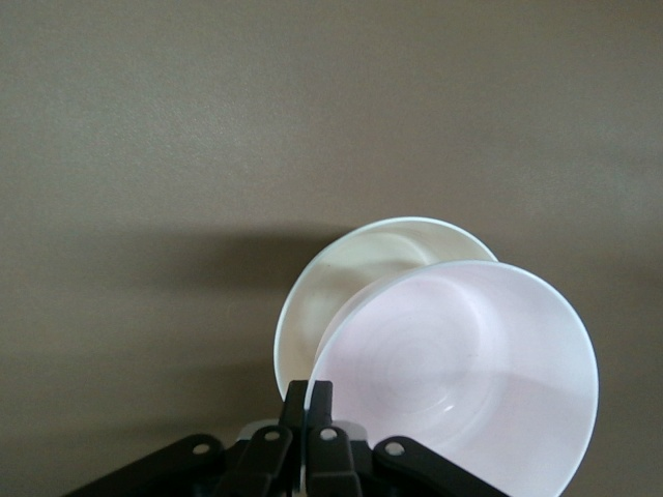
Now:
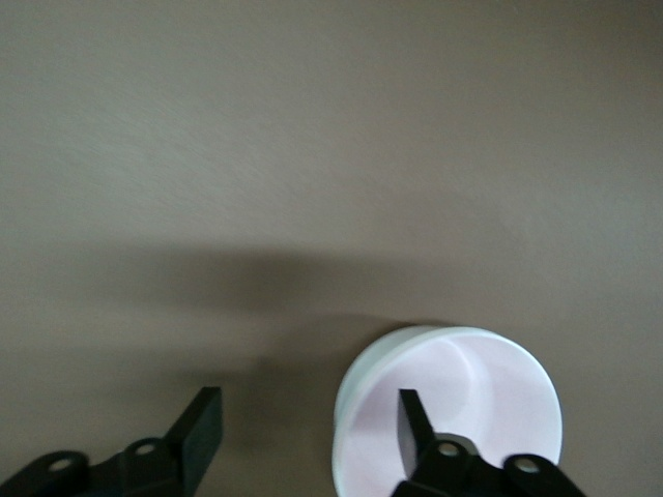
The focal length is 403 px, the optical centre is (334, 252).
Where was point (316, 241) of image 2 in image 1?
[257, 137]
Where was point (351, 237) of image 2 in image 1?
[296, 132]
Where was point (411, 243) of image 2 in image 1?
[365, 139]
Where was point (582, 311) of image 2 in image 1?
[559, 213]
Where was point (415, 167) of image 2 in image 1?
[364, 51]
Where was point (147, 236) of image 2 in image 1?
[66, 134]
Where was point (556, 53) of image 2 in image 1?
out of view
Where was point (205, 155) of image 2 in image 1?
[122, 40]
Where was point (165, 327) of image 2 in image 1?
[97, 236]
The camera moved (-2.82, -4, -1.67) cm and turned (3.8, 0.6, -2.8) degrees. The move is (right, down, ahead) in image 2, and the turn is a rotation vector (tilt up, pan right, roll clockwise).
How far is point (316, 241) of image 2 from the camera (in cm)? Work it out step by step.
Match in image 1: (257, 137)
Lens distortion: small
Corrected for the turn = (257, 137) rotated by (-3.8, -0.6, 2.8) degrees = (259, 162)
Shift in y = 162 - 241 = -79 px
Pixels from centre = 162 - 252 = -90 px
Depth = (focal length * move down - pixels from centre * move ahead) / shift = (403 * (-4) - (-90) * (-1.67)) / (-79) = (-1612 - 150.3) / (-79) = -1762.3 / (-79) = 22.3 cm
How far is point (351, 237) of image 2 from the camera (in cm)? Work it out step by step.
Match in image 1: (296, 132)
Lens distortion: small
Corrected for the turn = (296, 132) rotated by (-3.8, -0.6, 2.8) degrees = (298, 159)
Shift in y = 159 - 237 = -78 px
Pixels from centre = 159 - 252 = -93 px
Depth = (focal length * move down - pixels from centre * move ahead) / shift = (403 * (-4) - (-93) * (-1.67)) / (-78) = (-1612 - 155.31) / (-78) = -1767.31 / (-78) = 22.7 cm
